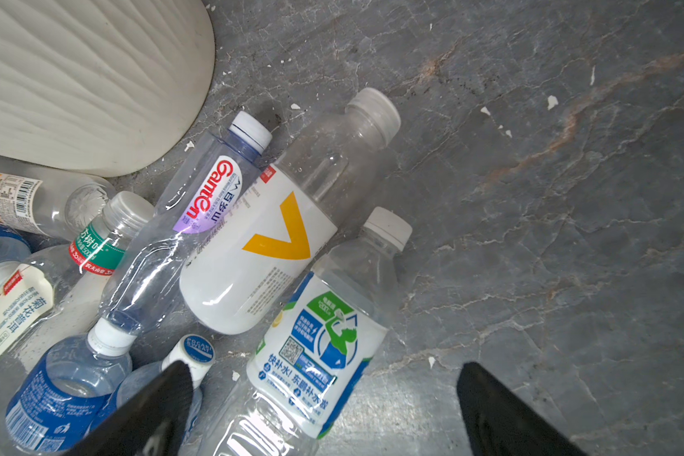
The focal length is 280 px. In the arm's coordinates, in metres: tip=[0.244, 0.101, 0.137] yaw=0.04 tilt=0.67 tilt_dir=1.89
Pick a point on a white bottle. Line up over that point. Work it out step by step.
White bottle: pixel (325, 334)
Where the gripper would land: (347, 330)
Offset right in the picture ≈ -0.013 m
Offset up in the picture ≈ -0.002 m
Picture right, in the arm's axes = (cos(yaw), sin(yaw)) = (cos(0.04), sin(0.04)) = (0.999, 0.040)
Picture up, in the arm's axes = (-sin(yaw), cos(yaw)) = (-0.040, 0.999)
Move = offset right × picture right + offset up × picture up = -0.013 × (0.999, 0.040) + (-0.002) × (-0.040, 0.999) = (-0.013, -0.003) m
Goal = tip + move = (0.244, 0.101) + (-0.013, -0.003) = (0.231, 0.098) m
Distance to move = √((-0.013)² + (-0.003)²) = 0.013 m
Lined up before the move (within 0.02 m)? 0.013 < 0.02, so yes
